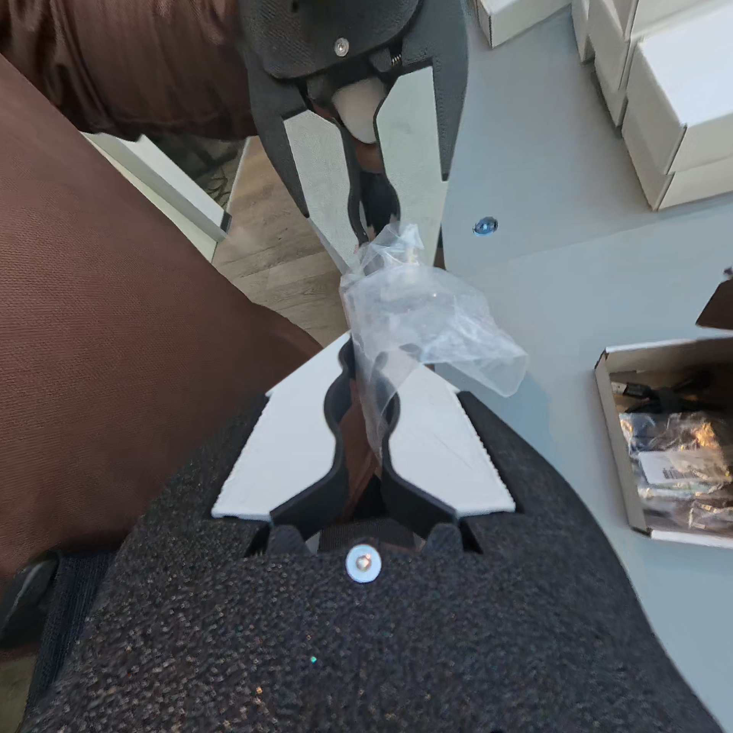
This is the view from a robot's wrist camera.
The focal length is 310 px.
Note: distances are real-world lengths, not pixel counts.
Give me the direct distance from pixel x=496, y=128 to pixel x=680, y=455. Answer in a sentence.
The segment joining pixel x=496, y=128 and pixel x=680, y=455 has a length of 54.8 centimetres.

From pixel x=377, y=424, how far is pixel x=174, y=402? Answer in a sentence.
A straight line from pixel x=377, y=424 to pixel x=174, y=402 would be 14.6 centimetres long.

How far from the camera would you say pixel x=377, y=424 is? Answer in a sentence.
From the viewpoint of this photo, pixel x=377, y=424 is 10.5 centimetres away.

How far apart, point to point, are pixel x=627, y=251 and pixel x=107, y=251? Answer in a sentence.
The distance of pixel x=627, y=251 from pixel x=107, y=251 is about 48.8 centimetres.

Ranking pixel x=627, y=251 and pixel x=174, y=402 by distance from the camera, which comes out farther? Answer in a sentence.
As for pixel x=627, y=251 and pixel x=174, y=402, the farther away is pixel x=627, y=251.

